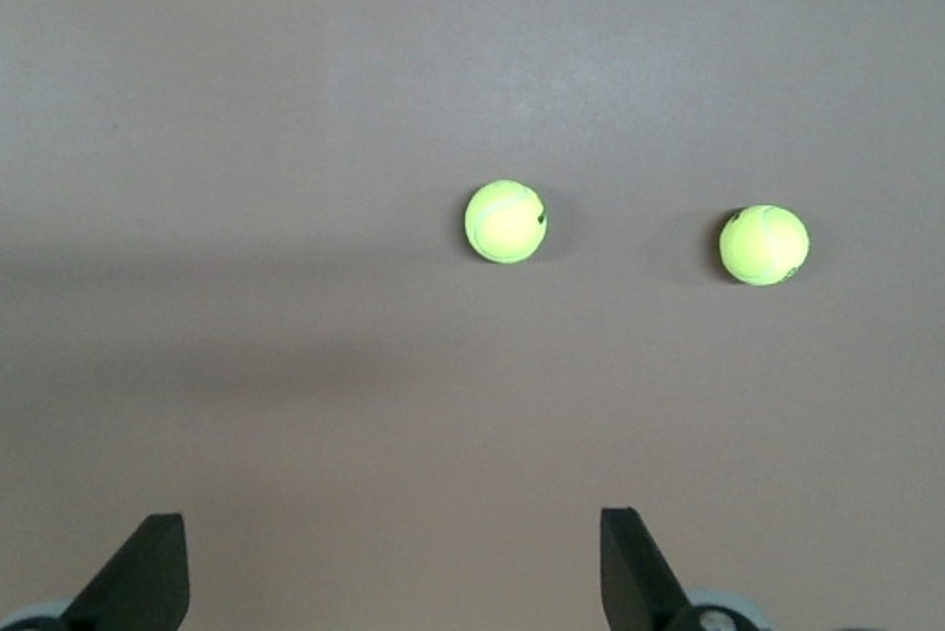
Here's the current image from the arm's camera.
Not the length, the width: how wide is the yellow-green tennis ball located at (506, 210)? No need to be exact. 6 centimeters
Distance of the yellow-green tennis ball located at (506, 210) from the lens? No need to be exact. 56 centimeters
